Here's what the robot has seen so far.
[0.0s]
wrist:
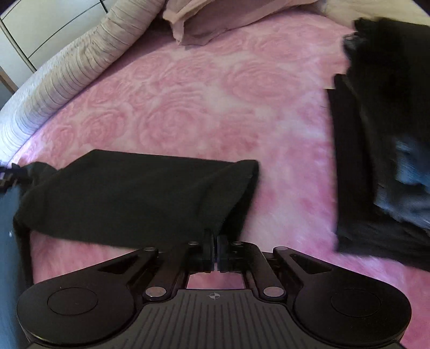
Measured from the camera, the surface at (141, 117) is 10.0 inches away.
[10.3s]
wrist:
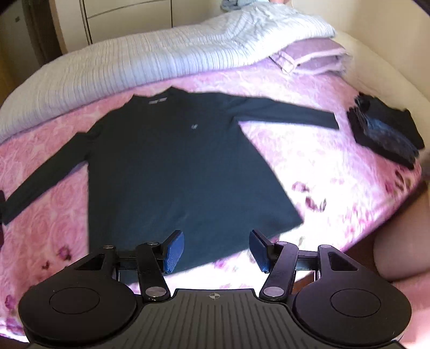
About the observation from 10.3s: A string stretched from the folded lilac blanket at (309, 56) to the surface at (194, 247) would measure 36.2 inches.
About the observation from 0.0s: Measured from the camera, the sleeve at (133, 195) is 7.3 inches away.
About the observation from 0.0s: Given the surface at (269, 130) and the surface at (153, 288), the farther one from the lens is the surface at (269, 130).
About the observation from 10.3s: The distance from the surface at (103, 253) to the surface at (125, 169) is 18.0 inches.
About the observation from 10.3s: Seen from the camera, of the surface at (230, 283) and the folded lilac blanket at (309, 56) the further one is the folded lilac blanket at (309, 56).
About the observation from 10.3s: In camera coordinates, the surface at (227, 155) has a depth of 20.7 inches.
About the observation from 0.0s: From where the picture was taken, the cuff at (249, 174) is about 6.4 inches away.
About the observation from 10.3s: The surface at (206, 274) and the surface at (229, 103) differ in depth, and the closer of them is the surface at (206, 274).
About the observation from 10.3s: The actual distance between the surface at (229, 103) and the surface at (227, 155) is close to 9.2 inches.
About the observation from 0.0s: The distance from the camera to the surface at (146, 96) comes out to 10.8 inches.
